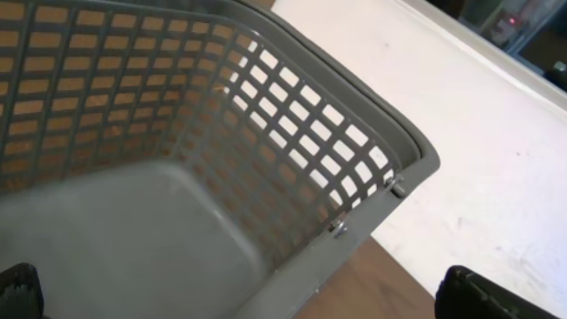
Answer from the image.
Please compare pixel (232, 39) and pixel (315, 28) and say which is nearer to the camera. pixel (232, 39)
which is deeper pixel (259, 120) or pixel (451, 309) pixel (259, 120)
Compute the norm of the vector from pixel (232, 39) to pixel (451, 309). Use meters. 0.459
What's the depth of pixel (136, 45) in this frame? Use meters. 0.405
